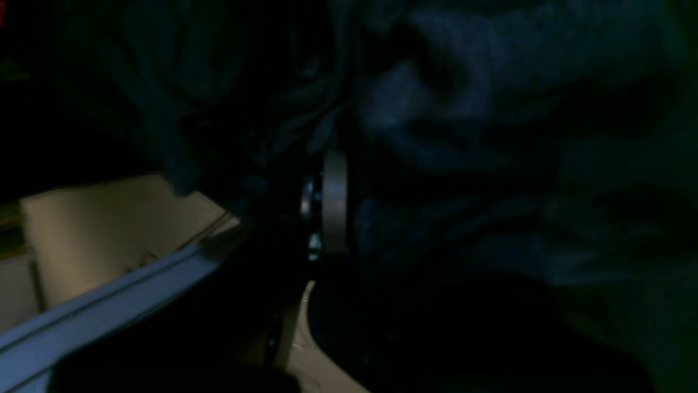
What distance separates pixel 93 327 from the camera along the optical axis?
0.21m

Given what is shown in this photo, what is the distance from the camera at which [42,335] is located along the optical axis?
0.644 feet

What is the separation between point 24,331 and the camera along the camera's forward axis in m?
0.20

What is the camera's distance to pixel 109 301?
0.762 feet

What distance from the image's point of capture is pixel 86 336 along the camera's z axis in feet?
0.67

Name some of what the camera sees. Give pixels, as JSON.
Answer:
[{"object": "T-shirt", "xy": [463, 125]}]

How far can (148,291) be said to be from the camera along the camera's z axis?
249 mm
